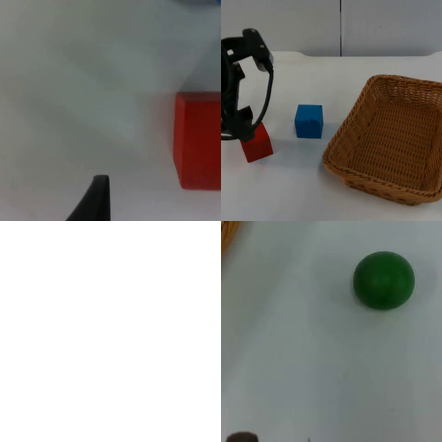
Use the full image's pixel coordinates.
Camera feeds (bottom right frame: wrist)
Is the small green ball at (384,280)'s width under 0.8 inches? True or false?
False
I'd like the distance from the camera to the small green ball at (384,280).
~15.0 inches
